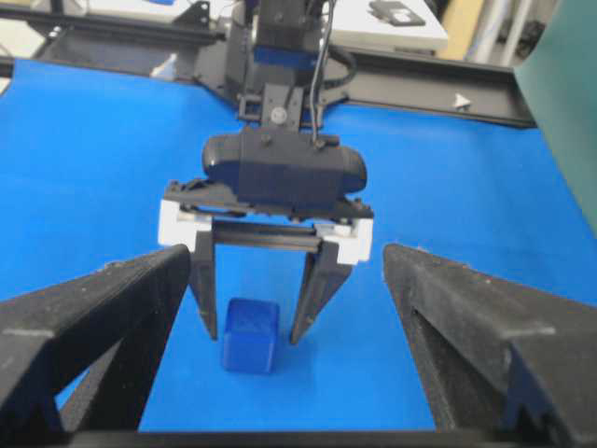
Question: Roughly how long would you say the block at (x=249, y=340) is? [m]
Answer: 0.054

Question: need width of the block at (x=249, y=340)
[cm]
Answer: 3.7

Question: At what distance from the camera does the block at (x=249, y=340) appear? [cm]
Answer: 43.4

